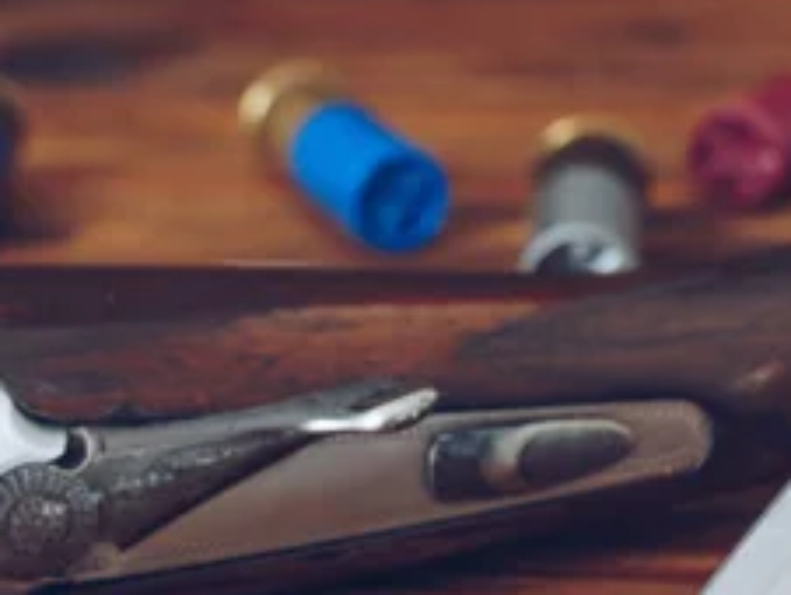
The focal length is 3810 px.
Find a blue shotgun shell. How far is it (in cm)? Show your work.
Pixel: (348, 159)
Opposite edges: (257, 82), (435, 236)
Span in pixels = √((435 - 257)² + (236 - 82)²) = 235 px
True span ≈ 4.2 cm
Depth = focal length · true span / span in pixels = 3810 · 4.2 / 235 = 68.1 cm
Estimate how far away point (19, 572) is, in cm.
52.5
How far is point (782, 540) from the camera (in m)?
0.507
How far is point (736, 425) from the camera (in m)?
0.552
